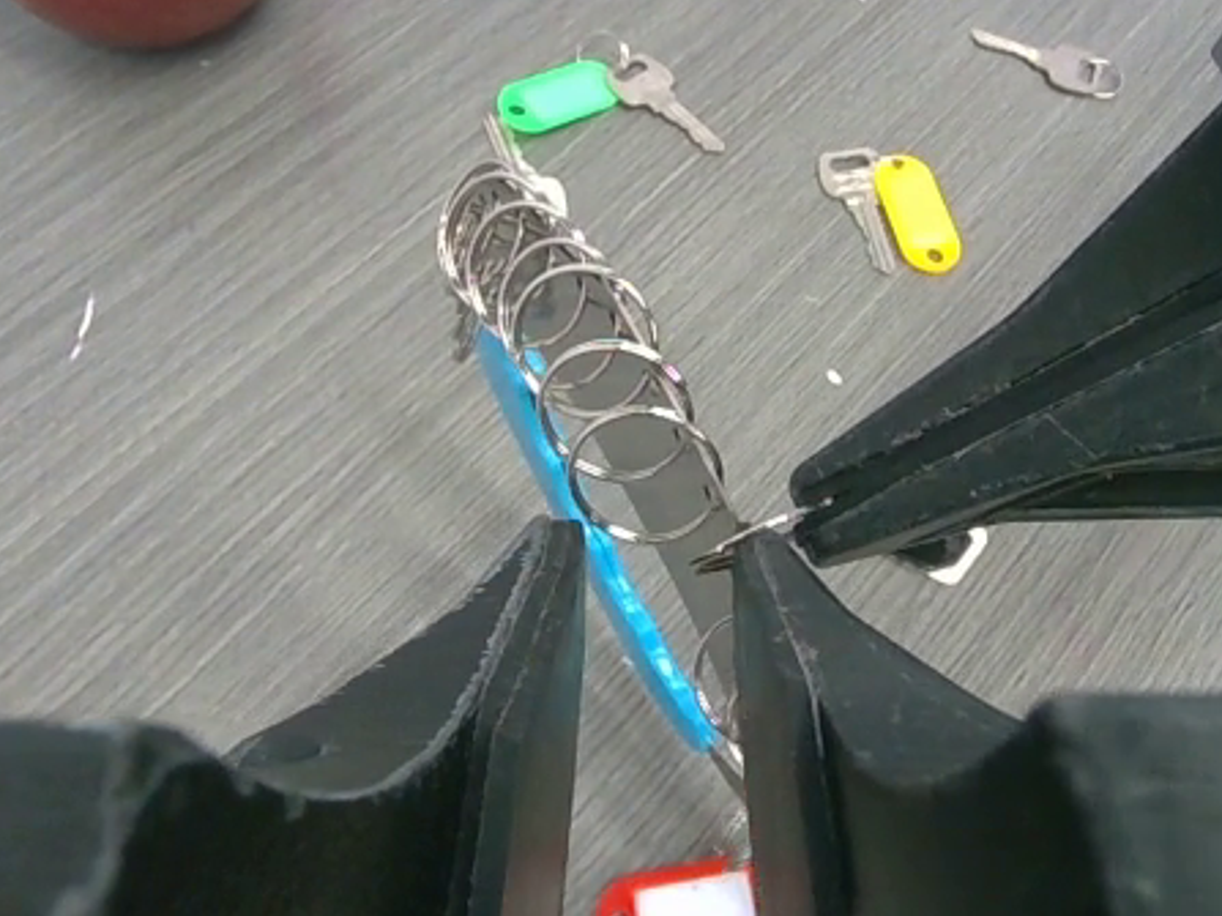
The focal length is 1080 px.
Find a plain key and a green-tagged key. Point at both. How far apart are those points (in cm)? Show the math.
Plain key: at (1081, 72), depth: about 41.5 cm
Green-tagged key: at (572, 91), depth: about 38.6 cm
Gap across the image: about 19.5 cm
Depth gap = 41.5 - 38.6 = 2.9 cm
Straight-line distance = sqrt(gap across the image^2 + depth gap^2) = sqrt(19.5^2 + 2.9^2) = 19.7 cm
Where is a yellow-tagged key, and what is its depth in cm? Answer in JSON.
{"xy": [911, 200], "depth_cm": 37.5}
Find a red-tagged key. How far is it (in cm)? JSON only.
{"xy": [682, 911], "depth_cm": 27.6}
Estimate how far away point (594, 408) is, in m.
0.158
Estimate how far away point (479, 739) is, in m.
0.077
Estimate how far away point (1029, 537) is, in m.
0.330
